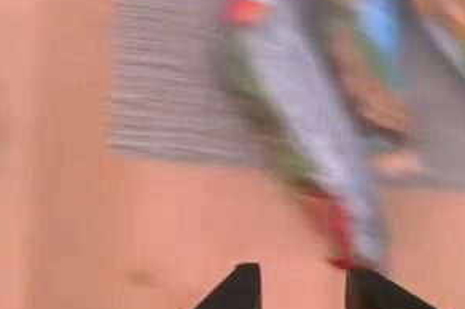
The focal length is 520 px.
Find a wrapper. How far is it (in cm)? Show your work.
Pixel: (274, 74)
Endpoints: (263, 149), (343, 106)
Apparent span = sqrt((343 - 263)^2 + (149 - 106)^2) = 91 px
True span ≈ 3.7 cm
Distance = focal length * true span / apparent span = 520 * 3.7 / 91 = 21.1 cm
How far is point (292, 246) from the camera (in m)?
0.253
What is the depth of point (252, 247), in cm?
25.0
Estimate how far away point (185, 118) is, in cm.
22.9
